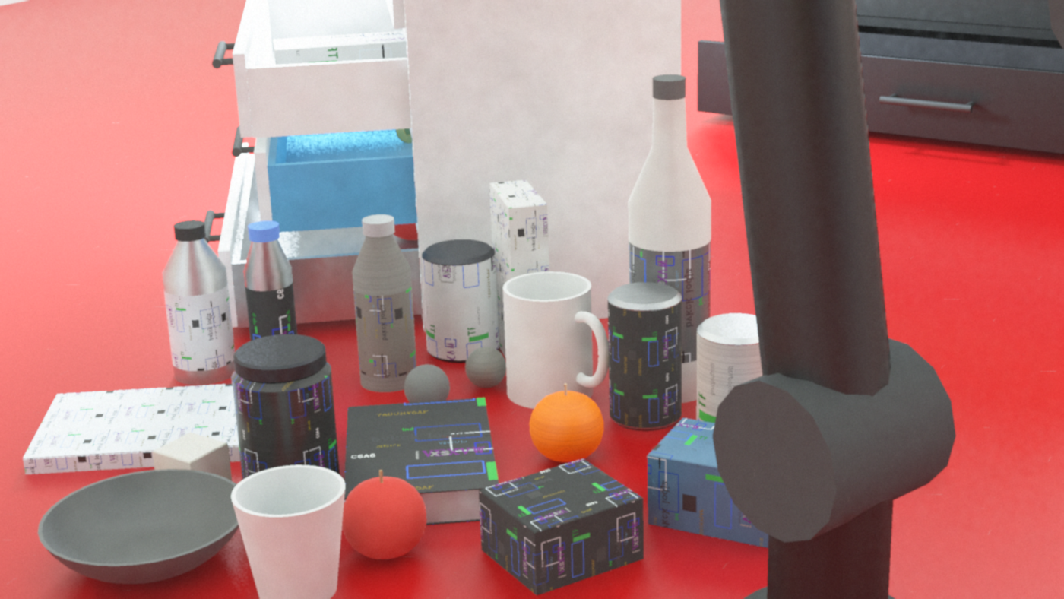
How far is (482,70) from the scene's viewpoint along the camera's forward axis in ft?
5.168

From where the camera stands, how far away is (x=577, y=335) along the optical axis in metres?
1.445

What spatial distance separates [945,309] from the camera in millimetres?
1673

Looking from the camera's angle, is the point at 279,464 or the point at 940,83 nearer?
the point at 279,464

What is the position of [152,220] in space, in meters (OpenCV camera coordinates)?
(-0.506, -0.105, 2.083)

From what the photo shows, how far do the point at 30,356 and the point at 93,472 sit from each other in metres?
0.313

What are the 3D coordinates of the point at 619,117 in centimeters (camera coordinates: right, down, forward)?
(9.1, -18.8, 161.0)

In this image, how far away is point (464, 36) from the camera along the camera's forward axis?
156.1 cm

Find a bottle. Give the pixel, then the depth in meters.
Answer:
(672, 221), 1.402 meters

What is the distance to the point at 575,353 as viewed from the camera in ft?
4.754

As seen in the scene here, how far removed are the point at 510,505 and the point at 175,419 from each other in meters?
0.408

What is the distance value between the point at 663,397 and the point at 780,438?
459 millimetres

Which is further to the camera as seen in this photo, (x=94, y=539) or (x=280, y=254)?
(x=280, y=254)

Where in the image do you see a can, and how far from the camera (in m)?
[644,356], 1.378 m

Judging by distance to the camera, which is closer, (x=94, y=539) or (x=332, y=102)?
(x=94, y=539)

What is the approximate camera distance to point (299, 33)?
2.007m

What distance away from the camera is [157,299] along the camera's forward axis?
1784mm

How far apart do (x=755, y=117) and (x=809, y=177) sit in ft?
0.155

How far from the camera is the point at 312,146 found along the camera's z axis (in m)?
1.955
